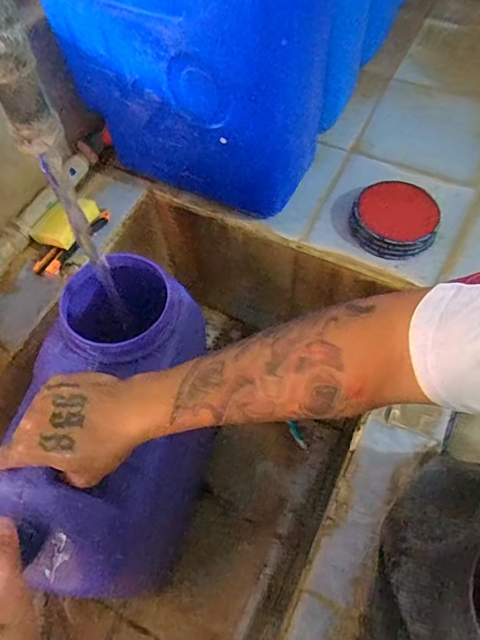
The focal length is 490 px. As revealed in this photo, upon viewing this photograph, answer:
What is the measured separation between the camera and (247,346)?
39.7 centimetres

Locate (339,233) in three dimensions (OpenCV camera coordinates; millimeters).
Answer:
(140, -122, 690)

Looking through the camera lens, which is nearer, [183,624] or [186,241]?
[183,624]

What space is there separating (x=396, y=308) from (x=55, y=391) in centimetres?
28.8

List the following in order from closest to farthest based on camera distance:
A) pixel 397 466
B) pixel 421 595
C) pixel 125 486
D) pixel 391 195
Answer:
1. pixel 421 595
2. pixel 397 466
3. pixel 391 195
4. pixel 125 486

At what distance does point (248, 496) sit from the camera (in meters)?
0.813

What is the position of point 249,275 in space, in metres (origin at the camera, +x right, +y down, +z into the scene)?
(0.016, -0.075, 0.825)

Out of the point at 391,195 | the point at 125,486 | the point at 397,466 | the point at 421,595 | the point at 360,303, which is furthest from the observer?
the point at 125,486

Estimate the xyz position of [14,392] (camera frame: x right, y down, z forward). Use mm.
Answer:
(-294, 95, 641)

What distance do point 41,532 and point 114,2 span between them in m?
0.518

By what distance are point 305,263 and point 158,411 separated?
1.262 feet

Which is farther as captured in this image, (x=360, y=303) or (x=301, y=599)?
(x=301, y=599)

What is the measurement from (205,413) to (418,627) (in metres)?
0.295

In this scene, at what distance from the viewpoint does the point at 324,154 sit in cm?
75.4

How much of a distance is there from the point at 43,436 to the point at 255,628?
1.675ft

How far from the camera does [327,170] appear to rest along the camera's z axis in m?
0.738

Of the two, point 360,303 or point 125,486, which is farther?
point 125,486

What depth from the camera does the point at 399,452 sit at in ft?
1.778

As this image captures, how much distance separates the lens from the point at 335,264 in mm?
689

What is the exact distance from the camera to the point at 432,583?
469 mm

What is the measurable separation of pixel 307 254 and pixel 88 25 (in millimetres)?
386

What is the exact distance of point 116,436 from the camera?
0.400 metres

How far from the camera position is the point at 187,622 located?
0.716m
